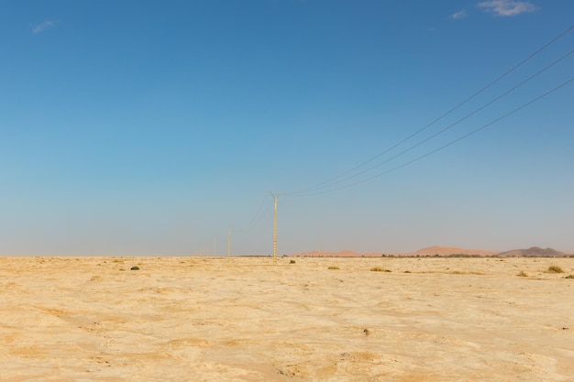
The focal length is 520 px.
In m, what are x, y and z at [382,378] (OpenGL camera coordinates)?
(1.42, -2.79, -7.64)

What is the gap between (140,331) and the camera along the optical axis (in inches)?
472

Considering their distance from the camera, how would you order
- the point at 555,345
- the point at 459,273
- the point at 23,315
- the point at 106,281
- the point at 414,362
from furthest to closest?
the point at 459,273 → the point at 106,281 → the point at 23,315 → the point at 555,345 → the point at 414,362

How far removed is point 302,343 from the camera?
10203 millimetres

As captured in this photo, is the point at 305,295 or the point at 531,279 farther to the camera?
the point at 531,279

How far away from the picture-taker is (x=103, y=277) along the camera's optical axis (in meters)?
28.1

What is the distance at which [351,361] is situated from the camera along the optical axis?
8.71 meters

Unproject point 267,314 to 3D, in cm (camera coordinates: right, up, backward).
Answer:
(-56, -349, -1452)

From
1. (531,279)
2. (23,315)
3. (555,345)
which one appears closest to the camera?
(555,345)

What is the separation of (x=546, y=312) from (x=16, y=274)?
29013 mm

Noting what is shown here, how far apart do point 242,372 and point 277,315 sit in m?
6.44

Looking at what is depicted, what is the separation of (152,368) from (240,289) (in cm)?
1455

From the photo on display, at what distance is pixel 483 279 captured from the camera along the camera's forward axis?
30688mm

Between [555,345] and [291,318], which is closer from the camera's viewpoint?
[555,345]

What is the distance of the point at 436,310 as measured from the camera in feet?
52.3

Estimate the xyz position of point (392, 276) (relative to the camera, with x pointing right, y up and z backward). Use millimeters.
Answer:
(6991, -5629, -34000)

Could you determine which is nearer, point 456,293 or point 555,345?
point 555,345

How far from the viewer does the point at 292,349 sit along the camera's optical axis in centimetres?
972

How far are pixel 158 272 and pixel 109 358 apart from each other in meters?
26.4

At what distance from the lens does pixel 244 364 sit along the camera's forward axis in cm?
869

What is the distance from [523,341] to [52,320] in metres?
11.0

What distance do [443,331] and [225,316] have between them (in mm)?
5726

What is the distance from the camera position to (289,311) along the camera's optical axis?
1544 cm
